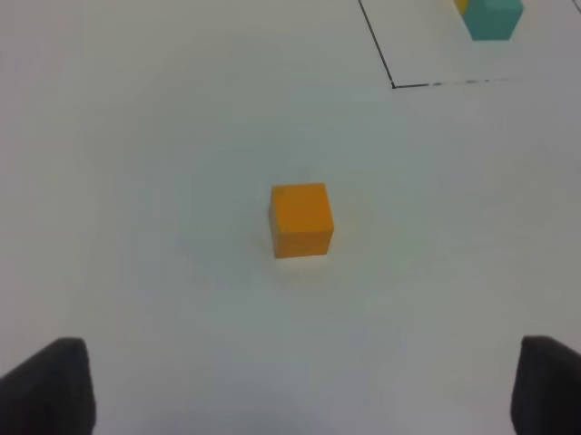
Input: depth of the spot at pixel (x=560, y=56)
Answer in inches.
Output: Roughly 21.5 inches.
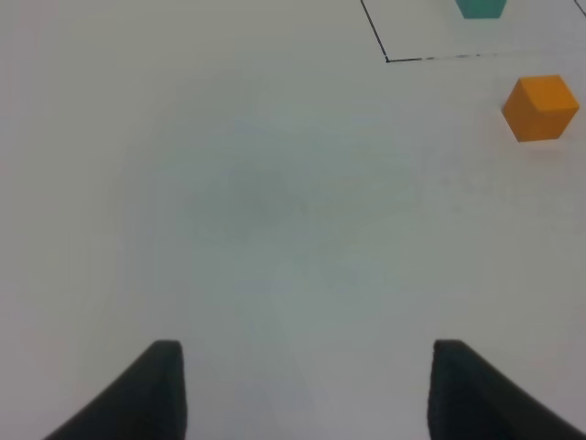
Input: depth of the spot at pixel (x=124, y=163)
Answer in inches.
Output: Roughly 17.5 inches.
